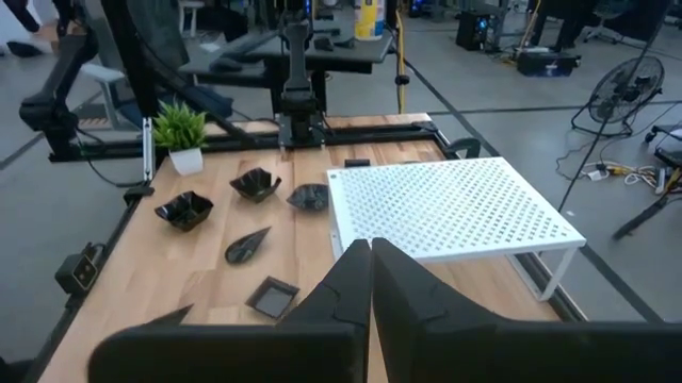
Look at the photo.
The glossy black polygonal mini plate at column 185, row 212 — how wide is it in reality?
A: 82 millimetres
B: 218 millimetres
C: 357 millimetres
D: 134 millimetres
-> A
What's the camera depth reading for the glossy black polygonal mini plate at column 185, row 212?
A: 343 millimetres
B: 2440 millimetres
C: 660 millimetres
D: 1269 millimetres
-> C
